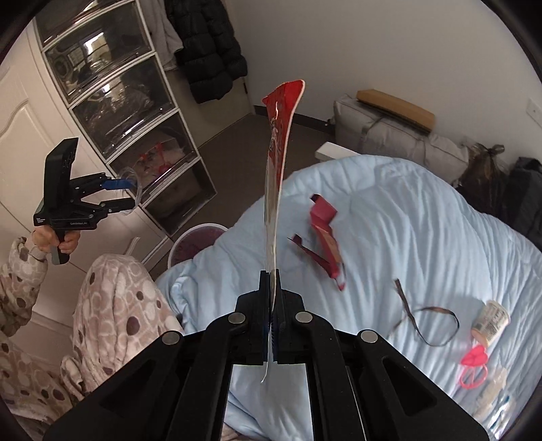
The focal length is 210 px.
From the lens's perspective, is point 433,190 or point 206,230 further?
point 206,230

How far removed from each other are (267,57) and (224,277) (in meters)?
1.44

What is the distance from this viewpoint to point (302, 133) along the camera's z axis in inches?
55.39

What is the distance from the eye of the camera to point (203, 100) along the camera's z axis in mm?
1085

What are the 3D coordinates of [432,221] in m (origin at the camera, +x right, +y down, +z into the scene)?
(0.285, -0.011, 0.280)

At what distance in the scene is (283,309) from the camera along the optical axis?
0.09m

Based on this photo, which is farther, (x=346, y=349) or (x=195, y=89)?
(x=195, y=89)

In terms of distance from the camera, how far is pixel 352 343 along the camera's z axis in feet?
0.23

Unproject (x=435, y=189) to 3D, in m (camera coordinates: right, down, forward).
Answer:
(0.350, -0.078, 0.328)

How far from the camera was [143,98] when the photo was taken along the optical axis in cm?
62.2

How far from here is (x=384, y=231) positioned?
0.973 feet

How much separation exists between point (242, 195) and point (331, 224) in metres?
0.89

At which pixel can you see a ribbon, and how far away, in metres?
[426, 322], 0.212 metres

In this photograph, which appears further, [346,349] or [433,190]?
[433,190]

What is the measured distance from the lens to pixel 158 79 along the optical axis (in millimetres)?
591

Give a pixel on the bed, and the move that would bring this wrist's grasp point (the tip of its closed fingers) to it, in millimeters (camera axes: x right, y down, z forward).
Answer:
(423, 237), offset (250, -20, 141)

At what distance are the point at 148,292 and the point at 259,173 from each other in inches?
44.10

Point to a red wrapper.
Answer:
(278,159)

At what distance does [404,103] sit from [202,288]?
108.8 centimetres

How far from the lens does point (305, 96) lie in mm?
1197
